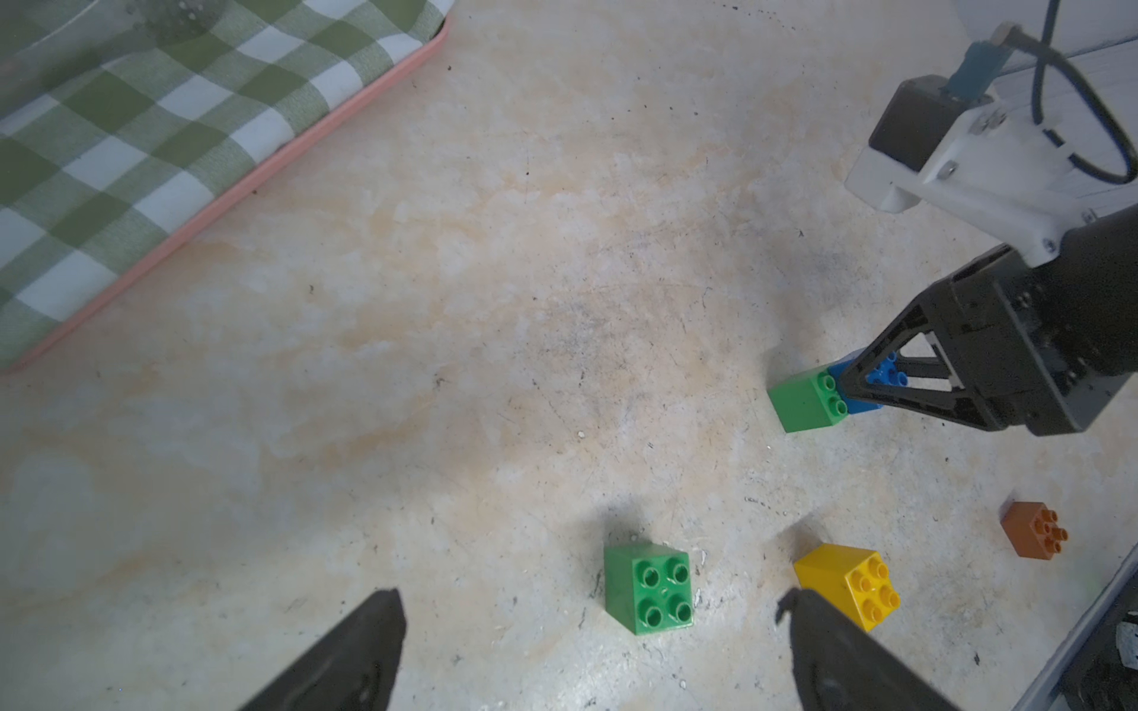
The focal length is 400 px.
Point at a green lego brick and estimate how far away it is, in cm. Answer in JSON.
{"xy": [649, 605], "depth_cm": 18.4}
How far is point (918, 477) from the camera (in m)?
0.32
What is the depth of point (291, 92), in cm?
19.4
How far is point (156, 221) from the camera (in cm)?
16.5
